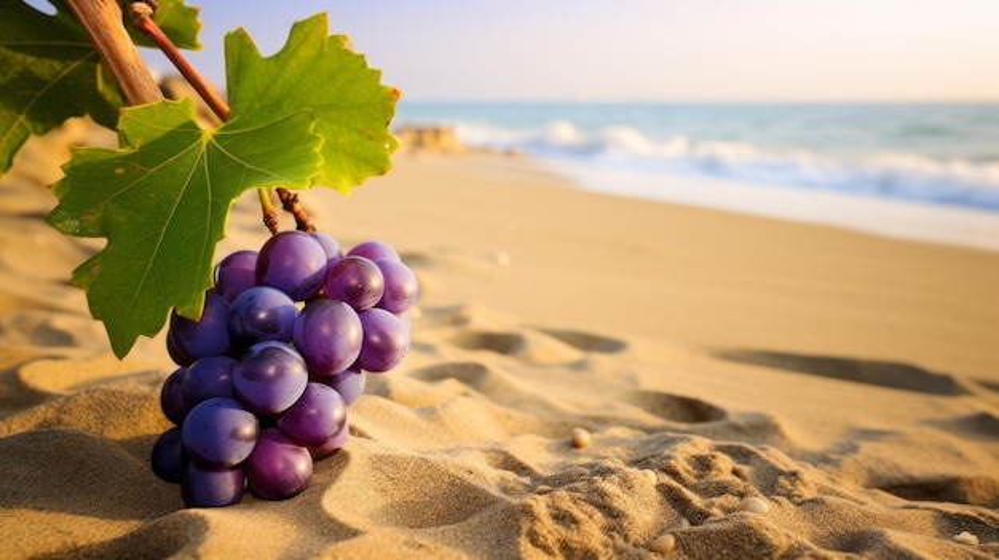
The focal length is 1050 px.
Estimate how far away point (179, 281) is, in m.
0.291
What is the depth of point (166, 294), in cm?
29.3
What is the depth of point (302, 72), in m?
0.311
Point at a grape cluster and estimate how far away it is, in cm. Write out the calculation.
Position in the image: (276, 362)
Endpoints: (181, 487), (375, 241)
Apparent size = √((375 - 181)² + (487 - 241)²) = 313 px
Actual size ≈ 9.2 cm
Distance = focal length × actual size / apparent size = 1050 × 9.2 / 313 = 30.9 cm
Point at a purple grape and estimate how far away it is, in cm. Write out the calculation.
Position in the image: (327, 335)
Endpoints: (321, 299), (332, 374)
Apparent size = √((332 - 321)² + (374 - 299)²) = 76 px
Actual size ≈ 2.2 cm
Distance = focal length × actual size / apparent size = 1050 × 2.2 / 76 = 30.4 cm
